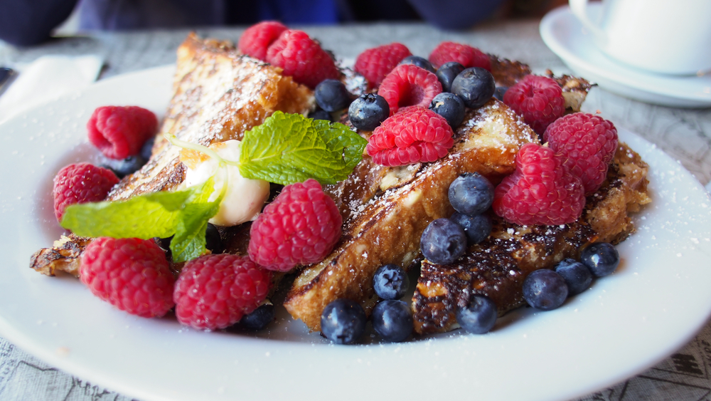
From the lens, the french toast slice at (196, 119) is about 0.167 metres away.
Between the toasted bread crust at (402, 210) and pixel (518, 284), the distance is 0.032 metres.
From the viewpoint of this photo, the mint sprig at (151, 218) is 0.117 metres away.
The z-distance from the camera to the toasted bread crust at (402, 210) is 0.127 metres.
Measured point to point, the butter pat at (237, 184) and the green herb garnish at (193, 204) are 0.012 metres apart.
